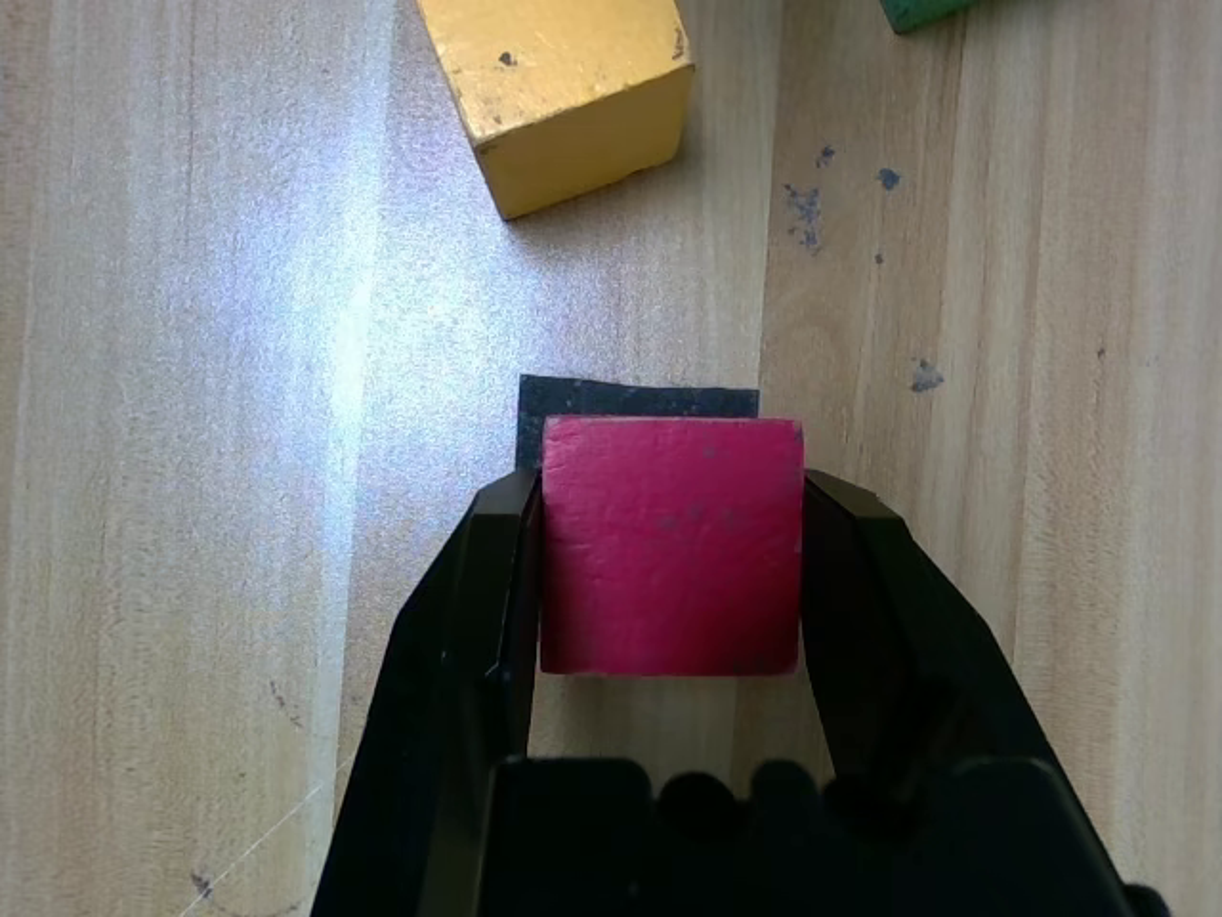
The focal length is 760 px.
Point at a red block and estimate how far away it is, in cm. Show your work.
Location: (673, 516)
Endpoints: (547, 544), (801, 549)
Size in pixels = √((801 − 547)² + (549 − 544)²) = 254 px
Real size ≈ 4.0 cm
Distance from the camera = focal length × real size ÷ size in pixels = 760 × 4.0 ÷ 254 = 12.0 cm
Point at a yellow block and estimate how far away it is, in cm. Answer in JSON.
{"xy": [569, 86], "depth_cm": 12.6}
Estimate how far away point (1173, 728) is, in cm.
15.9
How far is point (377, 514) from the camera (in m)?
0.160
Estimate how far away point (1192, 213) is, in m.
0.164
